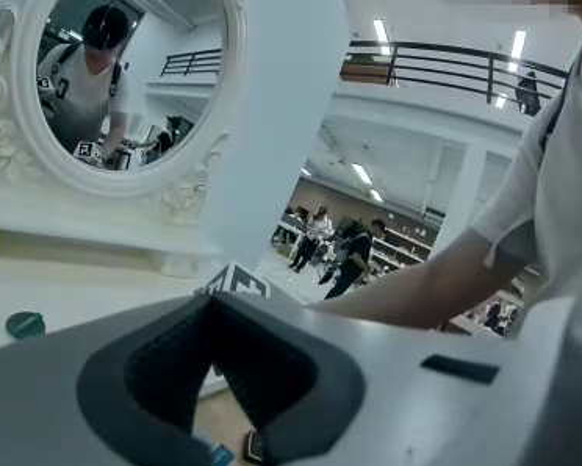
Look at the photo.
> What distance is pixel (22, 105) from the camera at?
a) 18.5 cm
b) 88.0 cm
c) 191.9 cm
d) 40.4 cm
a
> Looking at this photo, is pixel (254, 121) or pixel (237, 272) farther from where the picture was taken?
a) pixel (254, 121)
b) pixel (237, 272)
a
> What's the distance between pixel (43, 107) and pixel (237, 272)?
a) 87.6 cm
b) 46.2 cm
b
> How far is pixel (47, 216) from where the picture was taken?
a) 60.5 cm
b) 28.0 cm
b
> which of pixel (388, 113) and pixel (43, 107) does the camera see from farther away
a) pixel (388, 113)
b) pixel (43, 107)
a
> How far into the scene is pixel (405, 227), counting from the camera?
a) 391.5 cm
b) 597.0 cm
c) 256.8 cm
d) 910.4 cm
b
